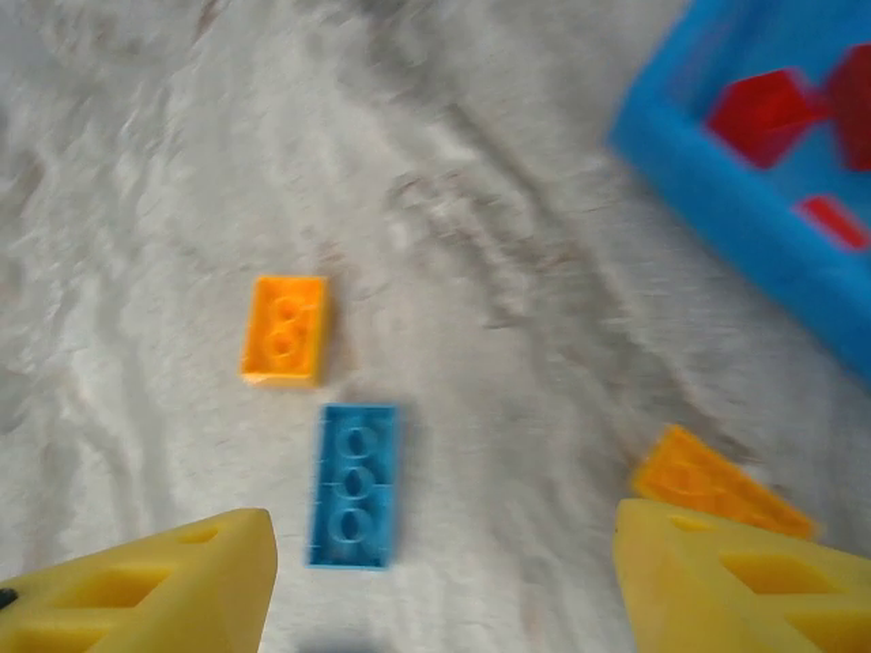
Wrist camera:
### Considering only the image's vertical axis, to reach the small orange brick at pixel column 286, row 329, which way does the blue brick at pixel column 354, row 483 need to move? Format: JSON
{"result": "up"}

### Does the gripper overshoot the blue brick at pixel column 354, row 483 with its fingertips when it advances 48 millimetres in its pointing direction? Format: JSON
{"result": false}

### Which lateral direction should the end effector move to line up with the small orange brick at pixel column 286, row 329? Format: JSON
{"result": "left"}

### Going sideways, which direction moves the gripper away from the blue brick at pixel column 354, row 483: right or left? Format: JSON
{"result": "right"}

### Picture the gripper moving 300 millimetres forward the way it points: would its fingertips end up past the small orange brick at pixel column 286, row 329? Format: JSON
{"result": true}

